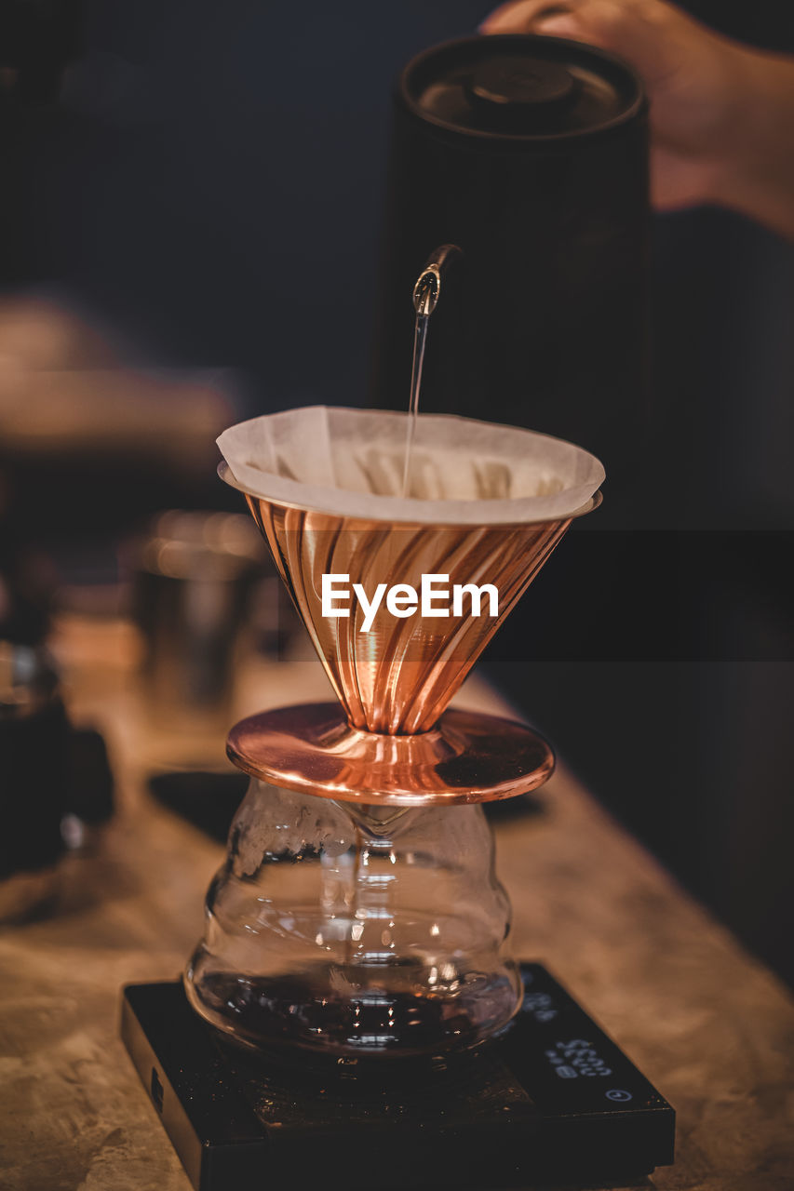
Question: How much length does the copper dripper base at pixel (391, 760) have? Answer in cm. Leave out the unit.
Answer: 10.0

Question: The white paper filter at pixel (437, 473) — depth? Answer in cm. Leave out the unit.
Answer: 58.6

Question: Please work out how wide the glass carafe at pixel (356, 930) is. Answer in cm. Leave out the unit.
Answer: 9.2

Question: How long would the white paper filter at pixel (437, 473) be if I held it up to a ruler? Answer in cm. Leave out the unit.
Answer: 11.9

